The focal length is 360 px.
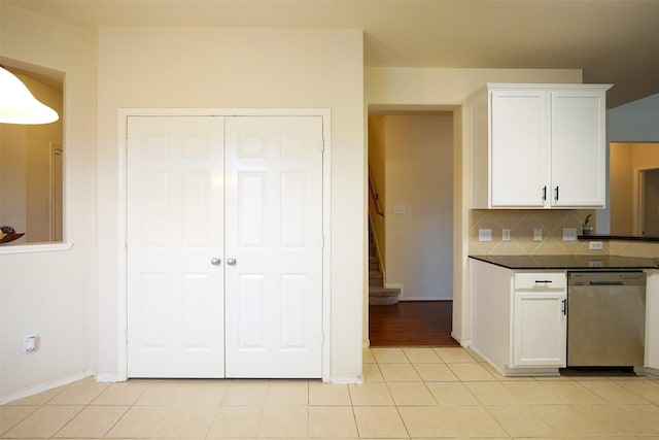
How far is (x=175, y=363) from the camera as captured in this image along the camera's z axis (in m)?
2.84

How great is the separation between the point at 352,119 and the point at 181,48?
4.74ft

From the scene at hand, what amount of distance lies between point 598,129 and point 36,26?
4.59 metres

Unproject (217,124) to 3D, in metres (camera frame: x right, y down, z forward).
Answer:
(-0.87, -0.75, 2.82)

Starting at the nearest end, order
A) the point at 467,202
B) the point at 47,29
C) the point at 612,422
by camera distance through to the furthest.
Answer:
the point at 612,422, the point at 47,29, the point at 467,202

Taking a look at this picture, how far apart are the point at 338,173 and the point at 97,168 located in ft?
6.20

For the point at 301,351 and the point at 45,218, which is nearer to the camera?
the point at 301,351

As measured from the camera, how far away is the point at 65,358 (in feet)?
9.14

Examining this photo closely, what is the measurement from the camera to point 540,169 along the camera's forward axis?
3.17 metres

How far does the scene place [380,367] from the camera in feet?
10.3

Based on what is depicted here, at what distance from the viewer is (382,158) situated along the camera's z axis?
5.96m

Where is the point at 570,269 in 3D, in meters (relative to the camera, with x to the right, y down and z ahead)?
(1.91, 0.39, 2.87)

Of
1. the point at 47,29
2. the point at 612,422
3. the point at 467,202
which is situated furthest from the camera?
the point at 467,202

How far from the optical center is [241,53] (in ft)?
9.32

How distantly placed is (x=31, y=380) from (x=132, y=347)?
674 mm

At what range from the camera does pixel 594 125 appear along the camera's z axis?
3.17m

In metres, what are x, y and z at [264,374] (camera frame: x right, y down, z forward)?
(-0.51, 1.21, 2.84)

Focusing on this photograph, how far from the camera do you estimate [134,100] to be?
2830mm

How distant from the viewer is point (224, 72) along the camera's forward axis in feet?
9.33

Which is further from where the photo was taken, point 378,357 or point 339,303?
point 378,357

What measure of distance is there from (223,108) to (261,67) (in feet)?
1.43

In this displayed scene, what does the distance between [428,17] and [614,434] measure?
298cm
